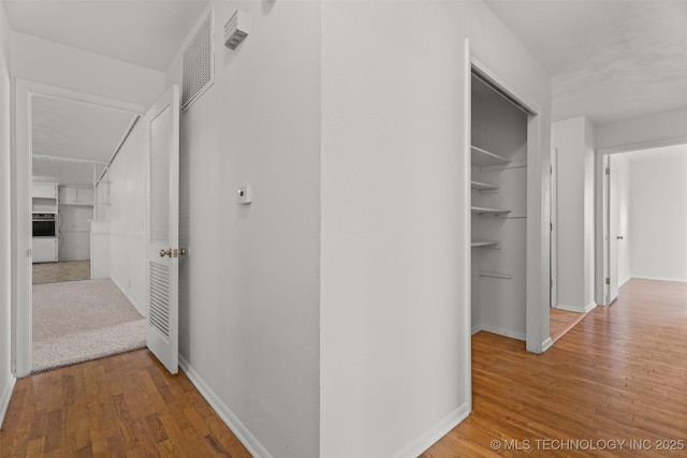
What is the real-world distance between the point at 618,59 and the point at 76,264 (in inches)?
470

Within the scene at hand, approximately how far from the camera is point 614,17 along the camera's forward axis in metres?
2.33

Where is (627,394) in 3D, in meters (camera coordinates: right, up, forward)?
(1.87, -1.09, 2.17)

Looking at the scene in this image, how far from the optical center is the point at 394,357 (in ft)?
4.87

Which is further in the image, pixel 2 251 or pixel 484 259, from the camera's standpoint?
pixel 484 259

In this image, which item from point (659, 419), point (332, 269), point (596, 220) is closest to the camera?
point (332, 269)

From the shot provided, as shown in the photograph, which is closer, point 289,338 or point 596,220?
point 289,338

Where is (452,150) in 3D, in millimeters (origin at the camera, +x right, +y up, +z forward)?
(611, 439, 1852)

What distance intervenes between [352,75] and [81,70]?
2.64m

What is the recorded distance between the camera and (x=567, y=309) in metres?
4.32

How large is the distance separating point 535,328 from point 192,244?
286 cm

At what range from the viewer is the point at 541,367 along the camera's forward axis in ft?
8.45

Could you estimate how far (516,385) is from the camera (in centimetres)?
228

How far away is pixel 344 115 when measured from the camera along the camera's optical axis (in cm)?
128

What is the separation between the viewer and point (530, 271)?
283 cm

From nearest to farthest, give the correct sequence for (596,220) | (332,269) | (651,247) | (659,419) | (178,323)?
(332,269), (659,419), (178,323), (596,220), (651,247)

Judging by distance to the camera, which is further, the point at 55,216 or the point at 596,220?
the point at 55,216

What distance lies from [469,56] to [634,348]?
302cm

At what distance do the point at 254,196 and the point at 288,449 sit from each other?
112cm

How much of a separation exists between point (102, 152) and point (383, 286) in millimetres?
6792

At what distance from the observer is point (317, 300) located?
1218 millimetres

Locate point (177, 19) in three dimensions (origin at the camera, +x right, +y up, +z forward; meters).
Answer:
(-1.15, 1.45, 2.29)

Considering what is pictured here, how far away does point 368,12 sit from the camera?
138 centimetres
